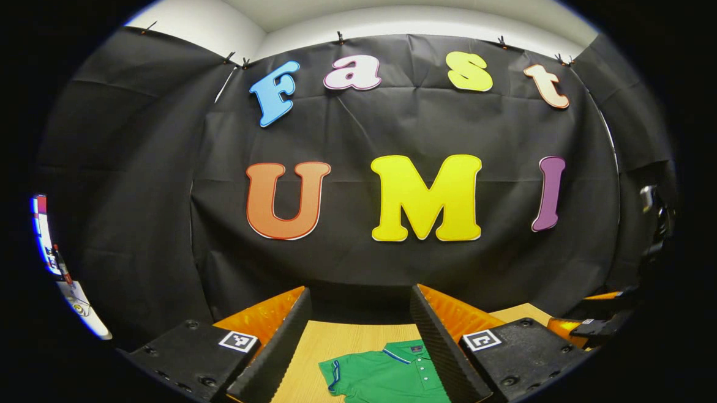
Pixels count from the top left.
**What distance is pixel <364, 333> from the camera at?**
43.5 centimeters

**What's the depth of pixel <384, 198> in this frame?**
52.0 centimeters

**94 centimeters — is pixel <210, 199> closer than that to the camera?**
yes

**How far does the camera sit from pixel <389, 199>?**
51.8 centimeters

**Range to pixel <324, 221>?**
53.6 centimeters

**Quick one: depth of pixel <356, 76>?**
54.7 centimeters

